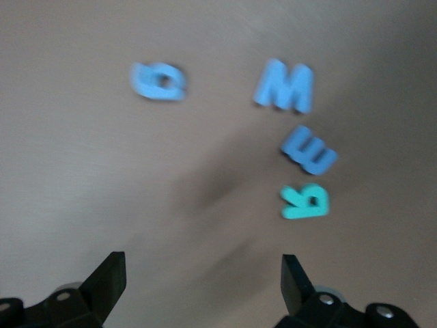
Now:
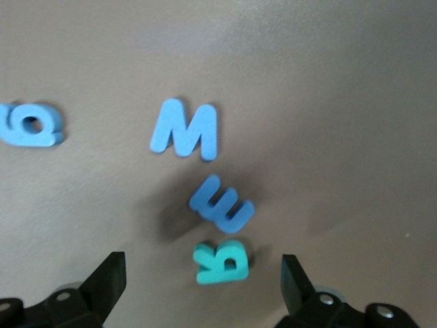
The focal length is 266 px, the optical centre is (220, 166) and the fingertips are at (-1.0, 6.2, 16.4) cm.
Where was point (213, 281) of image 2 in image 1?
[299, 216]
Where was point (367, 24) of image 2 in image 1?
out of view
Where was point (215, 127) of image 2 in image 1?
[309, 85]
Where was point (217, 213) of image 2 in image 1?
[305, 158]
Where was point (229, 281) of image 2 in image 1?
[312, 216]
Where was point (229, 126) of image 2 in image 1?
[321, 85]
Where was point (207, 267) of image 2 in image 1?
[293, 204]
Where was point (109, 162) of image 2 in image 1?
[219, 113]
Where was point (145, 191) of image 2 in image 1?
[246, 136]
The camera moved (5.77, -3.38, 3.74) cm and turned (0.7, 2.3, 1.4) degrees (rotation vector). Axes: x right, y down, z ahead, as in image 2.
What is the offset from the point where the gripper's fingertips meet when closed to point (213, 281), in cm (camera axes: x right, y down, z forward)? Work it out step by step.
In image 1: (299, 216)
Lens distortion: small
Without the rotation = (299, 216) rotated by (-0.7, -2.3, -1.4) degrees = (289, 217)
Disparity in x = 289 - 213 = 76 px
Pixels from centre = 289 - 220 = 69 px
Depth = (focal length · move right - pixels from centre · move ahead) / disparity = (266 · 5.77 - 69 · 3.74) / 76 = (1534.82 - 258.06) / 76 = 1276.76 / 76 = 16.8 cm
Right of the camera = (x - centre x) · depth / focal length = (213 - 220) · 16.8 / 266 = -0.4 cm
Down from the camera = (y - centre y) · depth / focal length = (281 - 166) · 16.8 / 266 = 7.3 cm
Offset = (right, down, depth) - fingertips = (-0.4, 7.3, 16.8) - (-1.0, 6.2, 16.4) = (0.6, 1.1, 0.4) cm
Between the fingers? maybe
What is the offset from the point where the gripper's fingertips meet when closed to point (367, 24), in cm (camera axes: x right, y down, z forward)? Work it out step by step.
In image 1: out of view, so can't triangulate
Estimated depth ≈ 14.7 cm
Right of the camera ≈ 8.2 cm
Down from the camera ≈ -8.0 cm
Offset = (right, down, depth) - fingertips = (8.2, -8.0, 14.7) - (-1.0, 6.2, 16.4) = (9.2, -14.2, -1.7) cm
Between the fingers? no
